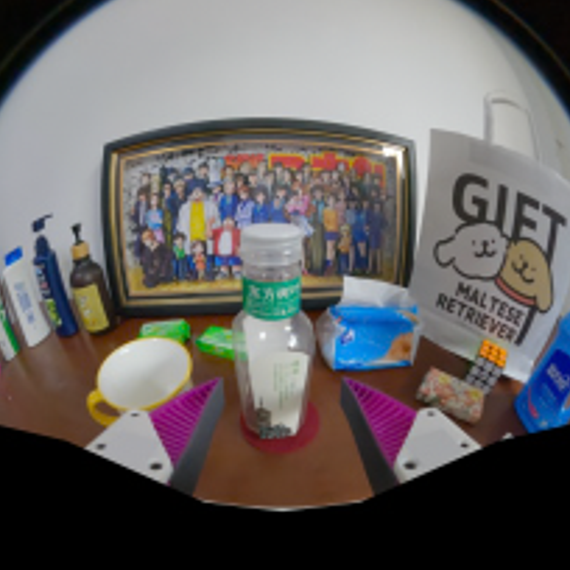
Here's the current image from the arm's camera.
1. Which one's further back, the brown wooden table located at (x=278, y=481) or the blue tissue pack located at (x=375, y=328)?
The blue tissue pack
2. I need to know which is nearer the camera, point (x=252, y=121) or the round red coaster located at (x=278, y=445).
The round red coaster located at (x=278, y=445)
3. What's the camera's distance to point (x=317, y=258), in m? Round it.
Around 0.43m
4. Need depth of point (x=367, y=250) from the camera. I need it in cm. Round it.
Around 44cm
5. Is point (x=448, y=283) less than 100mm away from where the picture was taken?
No
